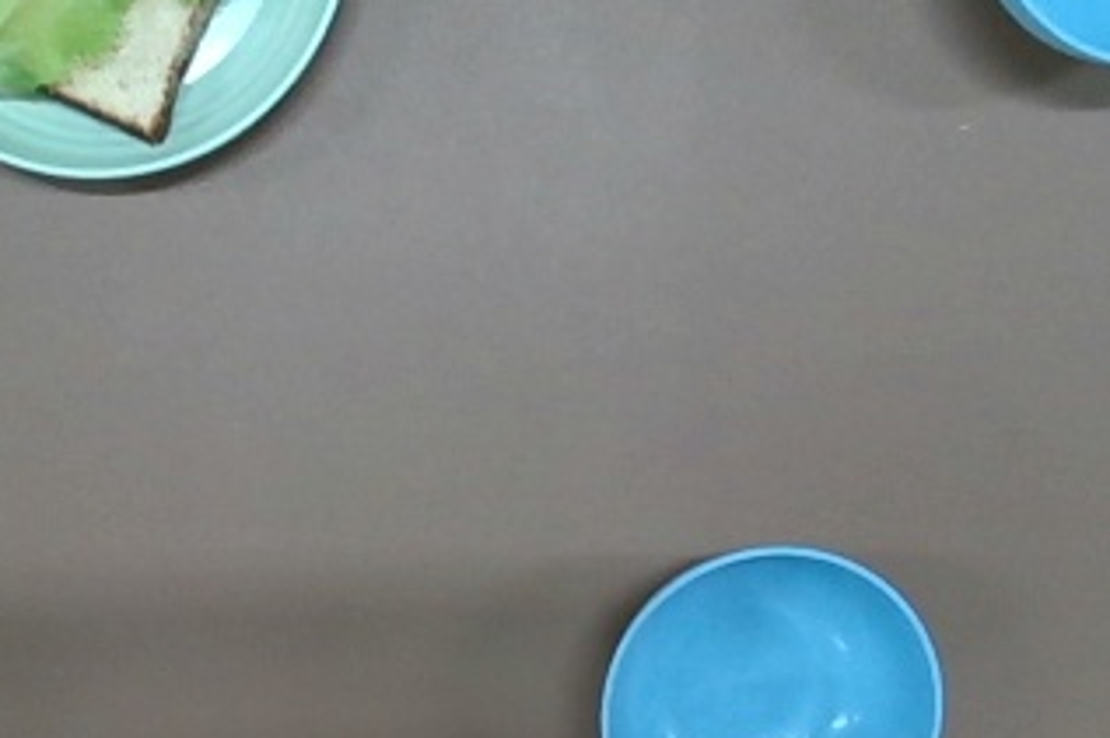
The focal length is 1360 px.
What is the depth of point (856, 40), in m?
0.539
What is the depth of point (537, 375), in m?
0.561
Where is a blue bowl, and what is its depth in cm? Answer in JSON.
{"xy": [768, 690], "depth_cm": 57.6}
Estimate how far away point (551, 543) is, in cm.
57.3
